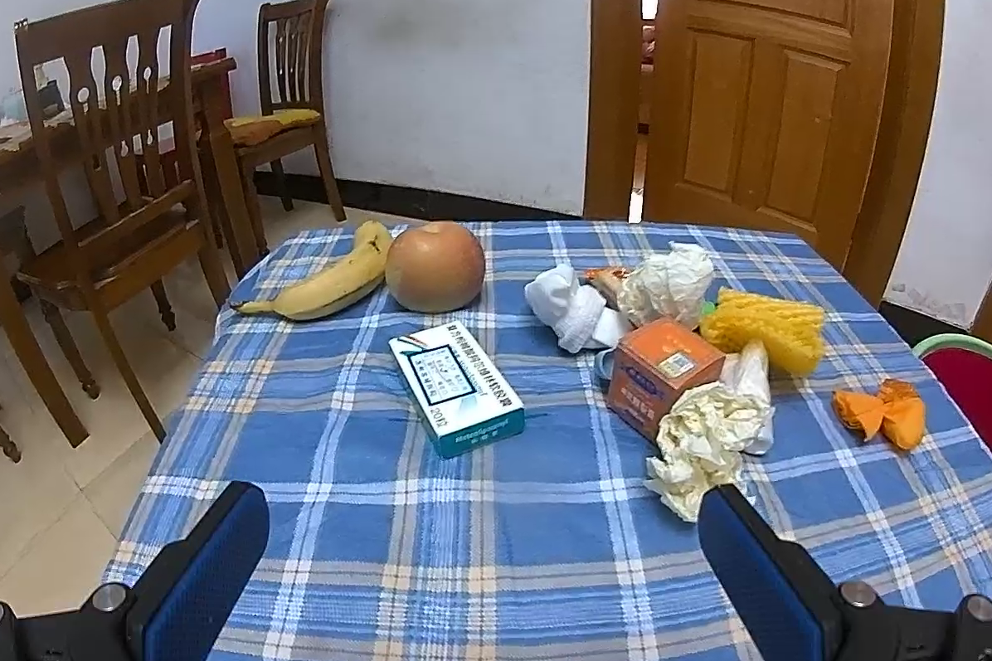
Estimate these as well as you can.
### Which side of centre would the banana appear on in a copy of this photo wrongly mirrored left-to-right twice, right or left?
Left.

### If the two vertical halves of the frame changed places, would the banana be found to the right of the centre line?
Yes.

